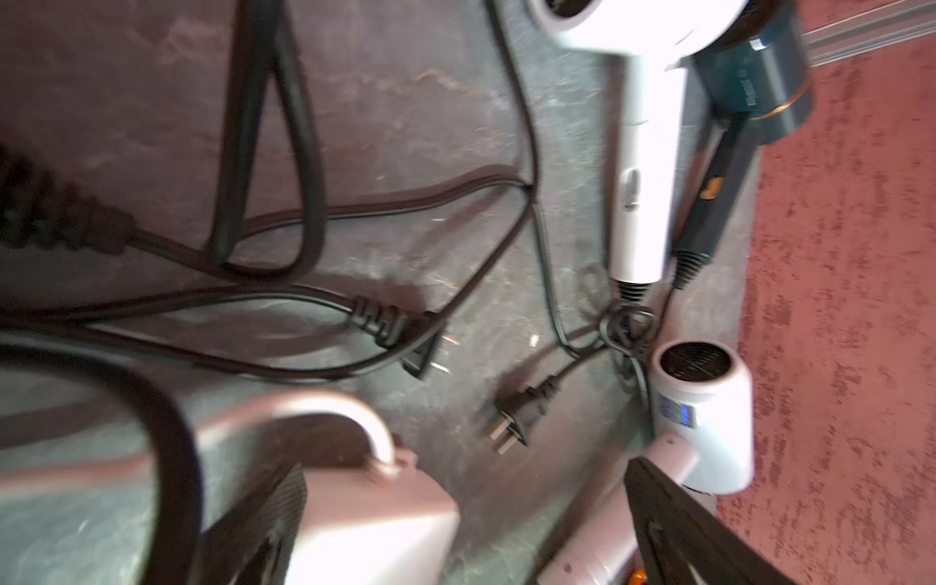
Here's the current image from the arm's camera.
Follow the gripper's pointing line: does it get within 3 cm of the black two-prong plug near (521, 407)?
no

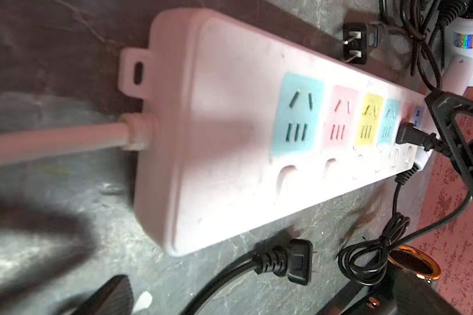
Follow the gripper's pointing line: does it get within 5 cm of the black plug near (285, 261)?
no

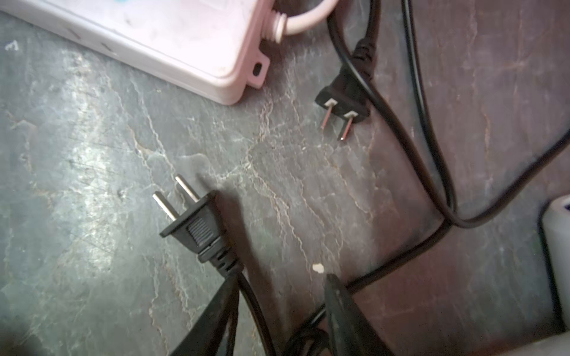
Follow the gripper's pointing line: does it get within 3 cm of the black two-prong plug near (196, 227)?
no

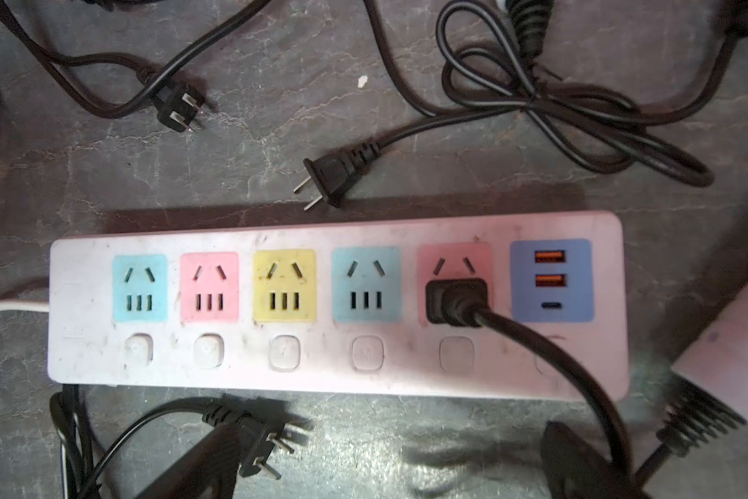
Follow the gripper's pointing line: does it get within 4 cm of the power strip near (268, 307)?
no

